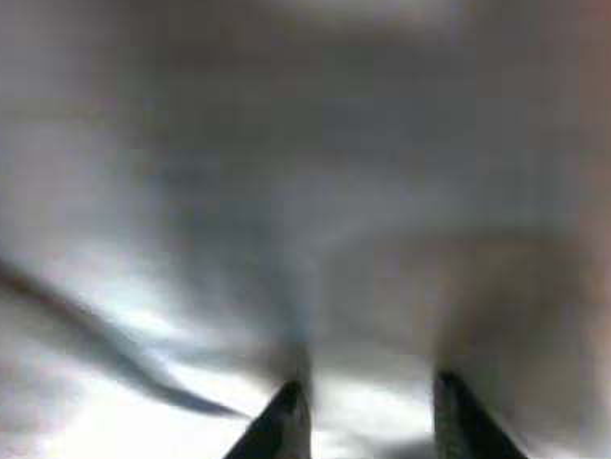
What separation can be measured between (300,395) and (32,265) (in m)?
0.061

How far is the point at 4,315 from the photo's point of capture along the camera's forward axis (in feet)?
0.380

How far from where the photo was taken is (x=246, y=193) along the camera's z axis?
97mm

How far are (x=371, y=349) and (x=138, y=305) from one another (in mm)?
47

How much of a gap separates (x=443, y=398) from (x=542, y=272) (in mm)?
29

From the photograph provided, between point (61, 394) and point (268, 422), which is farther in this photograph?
point (61, 394)

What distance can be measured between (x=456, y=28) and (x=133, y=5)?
0.054 meters

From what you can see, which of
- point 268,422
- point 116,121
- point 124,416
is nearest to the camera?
point 268,422

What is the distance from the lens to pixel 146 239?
104 millimetres

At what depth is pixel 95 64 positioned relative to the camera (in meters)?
0.095

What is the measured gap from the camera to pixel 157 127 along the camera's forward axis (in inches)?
3.80

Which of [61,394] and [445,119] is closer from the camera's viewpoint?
[445,119]

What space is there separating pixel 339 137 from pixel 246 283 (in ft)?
0.111

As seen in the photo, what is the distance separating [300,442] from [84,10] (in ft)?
0.264

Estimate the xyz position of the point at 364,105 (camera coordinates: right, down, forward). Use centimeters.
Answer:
(1.0, -2.1, 8.8)

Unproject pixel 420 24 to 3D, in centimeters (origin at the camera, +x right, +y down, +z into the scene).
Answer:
(1.9, -3.3, 8.2)

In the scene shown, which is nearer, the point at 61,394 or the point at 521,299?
the point at 521,299

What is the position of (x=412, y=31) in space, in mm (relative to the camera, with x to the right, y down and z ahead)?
(18, -32, 83)

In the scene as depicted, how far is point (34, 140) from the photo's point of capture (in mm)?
102

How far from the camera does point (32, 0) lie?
0.307ft

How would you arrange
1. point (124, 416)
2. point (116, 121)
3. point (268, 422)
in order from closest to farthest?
point (268, 422) → point (116, 121) → point (124, 416)

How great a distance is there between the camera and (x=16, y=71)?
9.8cm

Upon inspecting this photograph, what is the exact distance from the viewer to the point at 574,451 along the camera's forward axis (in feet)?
0.333
